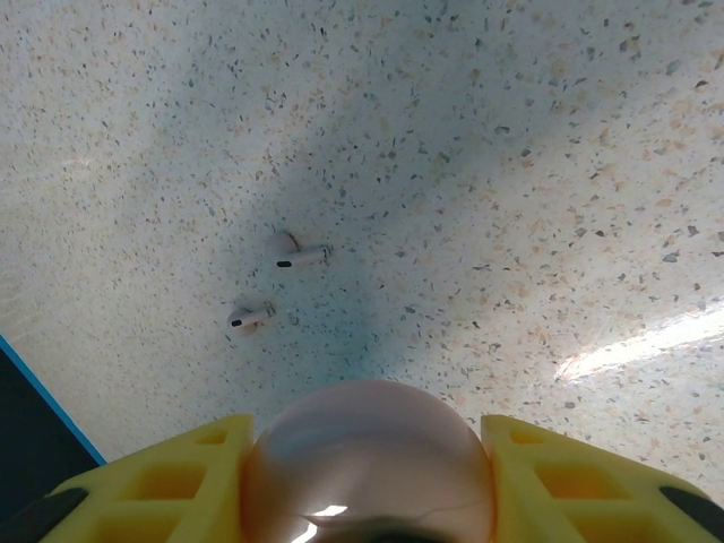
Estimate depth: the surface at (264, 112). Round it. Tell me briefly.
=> The camera is 7 in from the surface at (264, 112).
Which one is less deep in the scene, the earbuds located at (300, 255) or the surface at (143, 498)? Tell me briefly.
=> Going with the surface at (143, 498).
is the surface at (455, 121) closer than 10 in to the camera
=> Yes
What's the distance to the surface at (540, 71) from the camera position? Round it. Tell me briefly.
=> That's 5 in.
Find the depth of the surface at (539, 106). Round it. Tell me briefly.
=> Estimated at 5 in.
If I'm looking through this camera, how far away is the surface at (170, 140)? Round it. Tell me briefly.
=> Depth: 9 in.
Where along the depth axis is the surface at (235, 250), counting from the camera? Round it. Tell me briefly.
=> It's about 9 in away.
